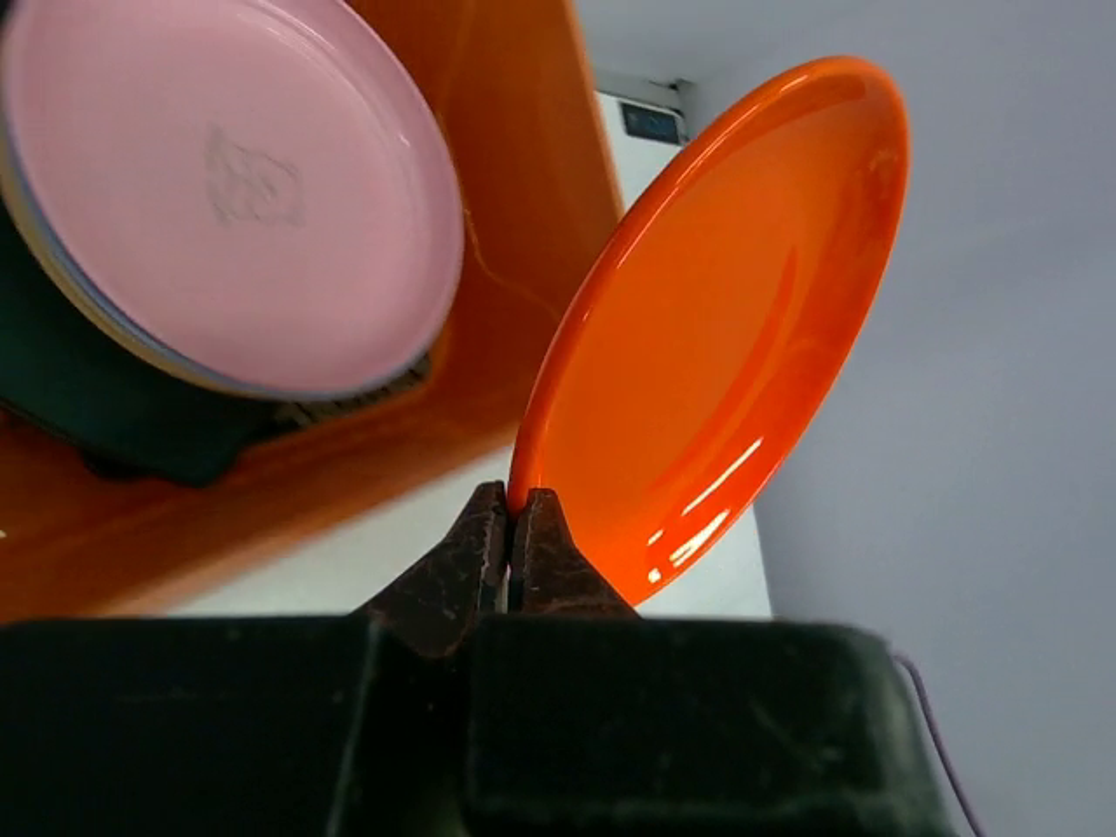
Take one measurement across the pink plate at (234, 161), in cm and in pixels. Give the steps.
Real size ≈ 19.2 cm
Opposite edges: (37, 198), (459, 198)
Apparent size = 459 - 37 = 422 px
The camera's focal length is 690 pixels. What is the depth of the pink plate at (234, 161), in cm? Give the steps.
Depth = focal length * real size / apparent size = 690 * 19.2 / 422 = 31.4 cm
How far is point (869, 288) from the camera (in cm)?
20.4
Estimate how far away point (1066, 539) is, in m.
0.65
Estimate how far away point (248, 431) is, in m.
0.32
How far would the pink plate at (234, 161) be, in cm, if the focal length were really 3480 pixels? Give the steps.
Depth = focal length * real size / apparent size = 3480 * 19.2 / 422 = 158.3 cm
